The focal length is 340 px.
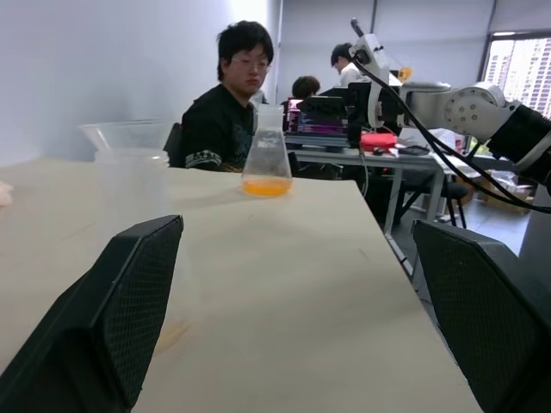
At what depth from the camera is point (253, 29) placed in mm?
950

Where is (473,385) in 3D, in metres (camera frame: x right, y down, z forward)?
(0.044, 0.039, 0.073)

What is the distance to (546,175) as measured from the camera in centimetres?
36.3

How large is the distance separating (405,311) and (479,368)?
241mm

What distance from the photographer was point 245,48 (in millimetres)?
956

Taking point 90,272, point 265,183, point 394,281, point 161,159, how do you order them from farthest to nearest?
point 265,183, point 394,281, point 161,159, point 90,272

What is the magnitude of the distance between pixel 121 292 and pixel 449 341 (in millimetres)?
76

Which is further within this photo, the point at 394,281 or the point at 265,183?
the point at 265,183

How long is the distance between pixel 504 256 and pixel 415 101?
14.85 inches

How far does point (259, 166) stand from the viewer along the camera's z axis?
1.894ft

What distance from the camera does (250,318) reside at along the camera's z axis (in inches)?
10.62

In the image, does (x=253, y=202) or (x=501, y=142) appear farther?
(x=253, y=202)

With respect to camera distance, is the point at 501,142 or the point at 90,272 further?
the point at 501,142

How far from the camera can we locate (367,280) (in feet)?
1.127

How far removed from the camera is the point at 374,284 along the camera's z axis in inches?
13.20

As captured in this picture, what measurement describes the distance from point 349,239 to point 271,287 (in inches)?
6.12

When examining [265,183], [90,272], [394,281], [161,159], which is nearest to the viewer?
[90,272]

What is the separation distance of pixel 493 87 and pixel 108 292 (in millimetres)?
439

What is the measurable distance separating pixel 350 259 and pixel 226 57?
80.3 centimetres

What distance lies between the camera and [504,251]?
0.234ft

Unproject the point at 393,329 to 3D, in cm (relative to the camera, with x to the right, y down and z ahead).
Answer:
(9.5, 9.6, 26.7)

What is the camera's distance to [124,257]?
68 millimetres

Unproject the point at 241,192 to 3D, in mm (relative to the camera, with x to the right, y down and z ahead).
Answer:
(-60, -29, 649)
